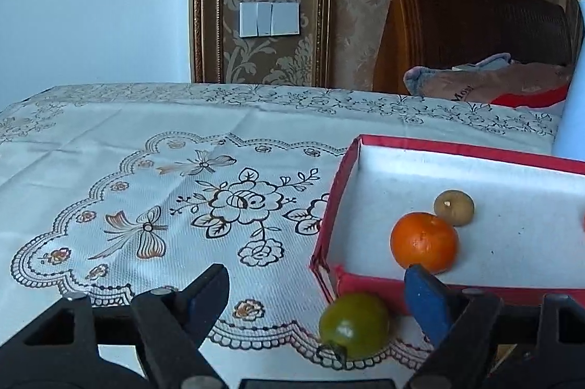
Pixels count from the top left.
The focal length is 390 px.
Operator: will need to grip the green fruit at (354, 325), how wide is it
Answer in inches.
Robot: Approximately 1.4 inches.
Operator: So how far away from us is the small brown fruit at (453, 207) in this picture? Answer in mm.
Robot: Estimated at 284 millimetres.
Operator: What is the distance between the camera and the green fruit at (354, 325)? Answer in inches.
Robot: I'd say 6.9 inches.
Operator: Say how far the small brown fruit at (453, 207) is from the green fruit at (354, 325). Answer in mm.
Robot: Around 147 millimetres, point to point.
